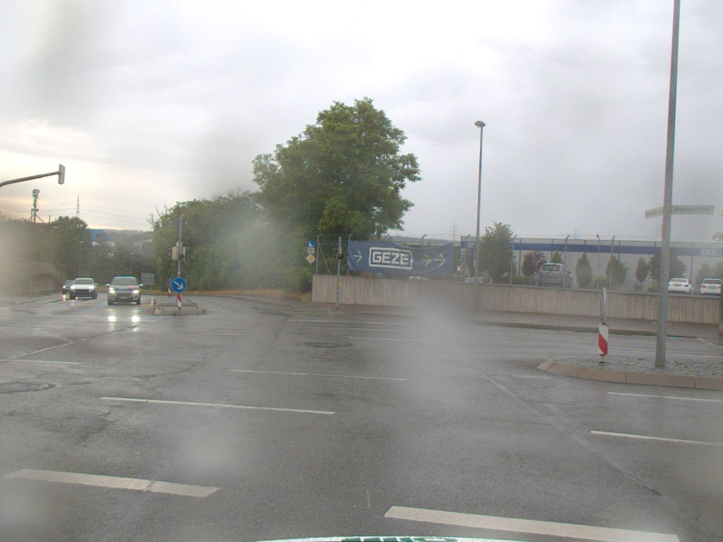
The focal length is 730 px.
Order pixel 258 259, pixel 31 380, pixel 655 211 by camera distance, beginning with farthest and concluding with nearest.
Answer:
pixel 258 259 > pixel 655 211 > pixel 31 380

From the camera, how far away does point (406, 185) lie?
44958 millimetres

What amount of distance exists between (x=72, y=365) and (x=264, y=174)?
39760mm

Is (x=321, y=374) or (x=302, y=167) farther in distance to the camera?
(x=302, y=167)

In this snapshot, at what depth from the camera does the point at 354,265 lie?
38198mm

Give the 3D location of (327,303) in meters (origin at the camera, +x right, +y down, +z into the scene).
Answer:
(-1.78, 1.62, 37.80)

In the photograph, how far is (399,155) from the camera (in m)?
44.5

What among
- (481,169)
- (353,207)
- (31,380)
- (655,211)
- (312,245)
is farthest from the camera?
(353,207)

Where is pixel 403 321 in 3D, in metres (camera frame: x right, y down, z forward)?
(1.45, 1.67, 25.39)

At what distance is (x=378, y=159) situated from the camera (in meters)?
44.0

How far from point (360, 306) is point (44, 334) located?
18540 millimetres

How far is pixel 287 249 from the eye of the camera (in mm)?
53388

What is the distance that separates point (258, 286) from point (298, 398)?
5462cm

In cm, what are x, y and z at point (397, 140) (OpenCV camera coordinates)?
(216, -749, 4389)

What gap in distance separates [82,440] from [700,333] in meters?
21.7

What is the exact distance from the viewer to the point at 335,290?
39.0 m

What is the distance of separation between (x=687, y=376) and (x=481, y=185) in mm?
21397

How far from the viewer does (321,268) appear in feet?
139

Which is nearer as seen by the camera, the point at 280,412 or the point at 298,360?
the point at 280,412

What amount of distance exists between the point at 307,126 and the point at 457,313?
2145 centimetres

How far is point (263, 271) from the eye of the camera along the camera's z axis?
61.1 meters

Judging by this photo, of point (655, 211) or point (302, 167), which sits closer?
point (655, 211)

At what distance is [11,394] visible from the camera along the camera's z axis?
30.4 ft
